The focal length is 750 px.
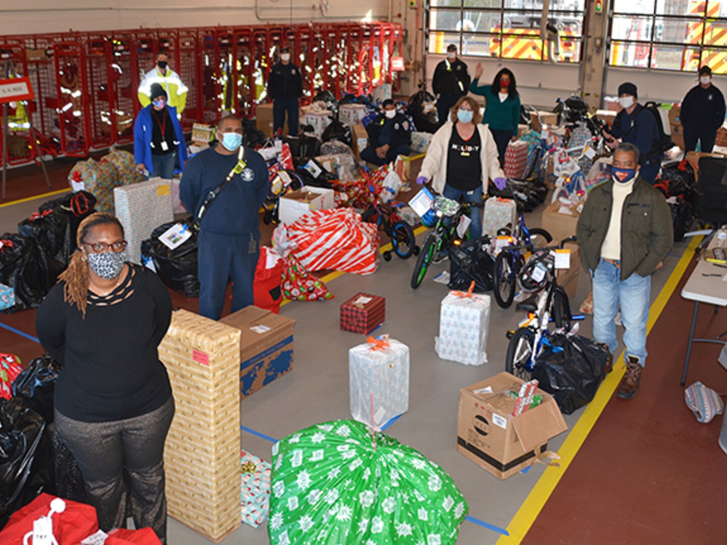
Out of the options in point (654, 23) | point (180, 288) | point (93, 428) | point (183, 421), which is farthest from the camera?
point (654, 23)

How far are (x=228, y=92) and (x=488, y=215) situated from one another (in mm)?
8298

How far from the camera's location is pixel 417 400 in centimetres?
565

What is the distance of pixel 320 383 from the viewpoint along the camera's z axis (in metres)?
5.86

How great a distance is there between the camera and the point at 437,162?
308 inches

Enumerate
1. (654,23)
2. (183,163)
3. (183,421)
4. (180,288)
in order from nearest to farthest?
(183,421) → (180,288) → (183,163) → (654,23)

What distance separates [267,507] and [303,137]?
25.3 ft

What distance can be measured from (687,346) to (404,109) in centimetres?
1000

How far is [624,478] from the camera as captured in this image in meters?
4.83

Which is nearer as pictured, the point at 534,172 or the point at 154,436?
the point at 154,436

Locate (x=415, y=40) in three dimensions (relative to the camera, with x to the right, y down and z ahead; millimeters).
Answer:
(1421, -6386, 20740)

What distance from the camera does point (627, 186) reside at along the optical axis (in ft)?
18.0

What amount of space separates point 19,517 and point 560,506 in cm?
298

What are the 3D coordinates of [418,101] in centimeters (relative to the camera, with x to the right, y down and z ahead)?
(111, -344, 1517)

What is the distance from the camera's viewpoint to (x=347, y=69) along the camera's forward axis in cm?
1851

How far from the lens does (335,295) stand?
758 cm

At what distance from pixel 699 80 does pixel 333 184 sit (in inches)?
241

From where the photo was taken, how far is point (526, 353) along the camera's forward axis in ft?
18.1

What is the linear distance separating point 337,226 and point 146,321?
4755mm

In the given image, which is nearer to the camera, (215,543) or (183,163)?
(215,543)

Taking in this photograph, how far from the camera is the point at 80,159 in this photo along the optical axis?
13246 mm

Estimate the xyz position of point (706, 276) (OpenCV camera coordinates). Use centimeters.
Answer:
(265, 3, 585)

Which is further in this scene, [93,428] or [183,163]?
[183,163]
